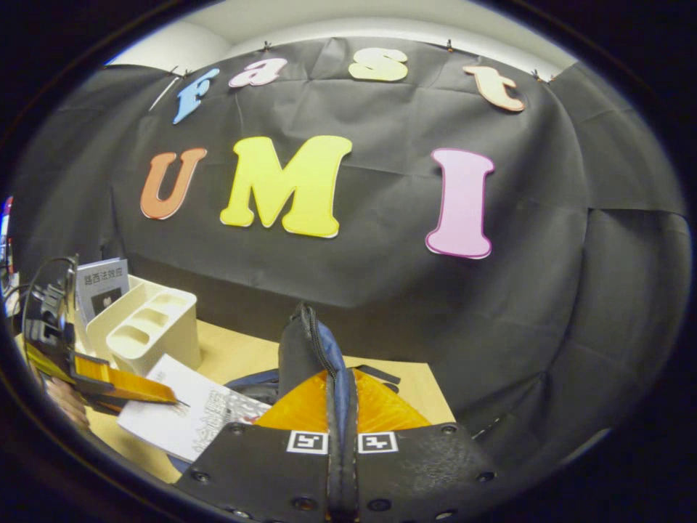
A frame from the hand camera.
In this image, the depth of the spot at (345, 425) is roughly 2.8 inches.
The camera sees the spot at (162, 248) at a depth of 24.9 inches.
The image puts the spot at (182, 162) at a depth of 24.4 inches.
